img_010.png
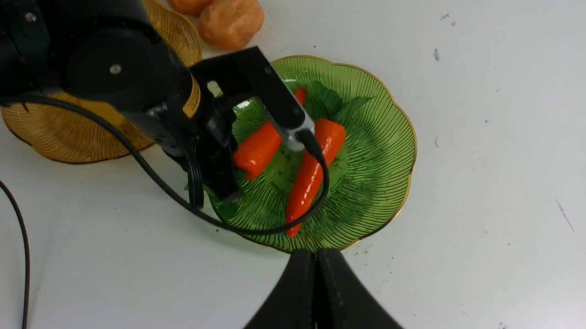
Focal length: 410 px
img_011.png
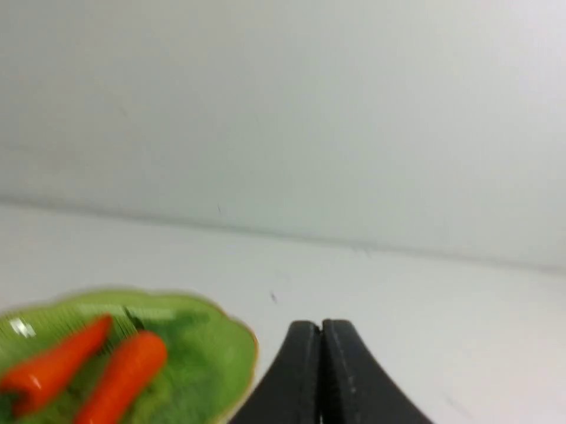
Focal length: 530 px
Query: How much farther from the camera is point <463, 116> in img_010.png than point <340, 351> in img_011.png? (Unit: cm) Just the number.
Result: 43.4
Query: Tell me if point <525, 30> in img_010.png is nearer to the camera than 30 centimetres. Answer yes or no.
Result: No.
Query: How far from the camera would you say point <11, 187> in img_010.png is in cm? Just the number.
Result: 50.4
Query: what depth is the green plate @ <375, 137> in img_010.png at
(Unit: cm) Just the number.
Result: 50.5
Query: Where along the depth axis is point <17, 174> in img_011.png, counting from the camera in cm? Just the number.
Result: 60.7
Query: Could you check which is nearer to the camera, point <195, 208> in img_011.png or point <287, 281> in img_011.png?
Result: point <287, 281> in img_011.png
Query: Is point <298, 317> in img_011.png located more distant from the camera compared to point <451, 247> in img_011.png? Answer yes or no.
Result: No.
